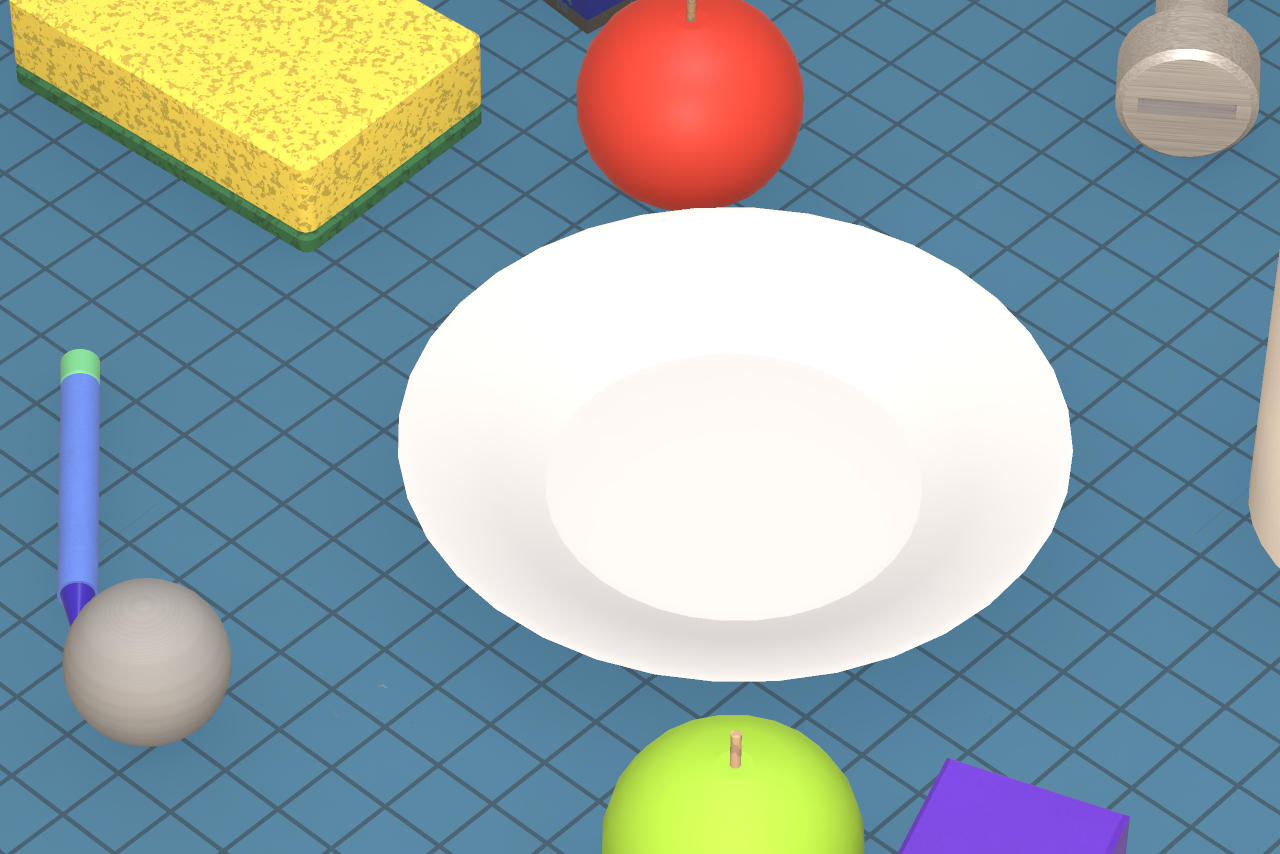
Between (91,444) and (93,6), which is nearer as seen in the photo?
(91,444)

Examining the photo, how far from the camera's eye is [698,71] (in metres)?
1.304

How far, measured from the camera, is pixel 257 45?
1.341 meters

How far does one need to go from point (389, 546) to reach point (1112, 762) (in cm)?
18.8

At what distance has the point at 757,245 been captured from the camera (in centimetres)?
130.7

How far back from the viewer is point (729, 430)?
1.278 meters

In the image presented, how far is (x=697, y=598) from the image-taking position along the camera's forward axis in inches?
48.67

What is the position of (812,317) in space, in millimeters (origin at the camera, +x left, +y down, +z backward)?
(-44, -28, -1299)

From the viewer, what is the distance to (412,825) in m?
1.189

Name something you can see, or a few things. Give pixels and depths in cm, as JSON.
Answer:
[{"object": "pen", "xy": [78, 481], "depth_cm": 125.5}, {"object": "plate", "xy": [735, 444], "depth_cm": 127.4}]

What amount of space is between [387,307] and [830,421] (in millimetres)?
122

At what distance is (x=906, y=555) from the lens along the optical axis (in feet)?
4.086

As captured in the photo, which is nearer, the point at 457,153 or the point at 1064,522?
the point at 1064,522

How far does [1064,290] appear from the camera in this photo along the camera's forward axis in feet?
4.335

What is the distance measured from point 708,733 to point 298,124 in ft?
0.835

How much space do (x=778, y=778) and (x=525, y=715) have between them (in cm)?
10.4

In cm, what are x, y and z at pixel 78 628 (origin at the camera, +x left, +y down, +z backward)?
(13.2, 4.7, -118.9)

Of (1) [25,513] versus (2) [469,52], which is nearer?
(1) [25,513]
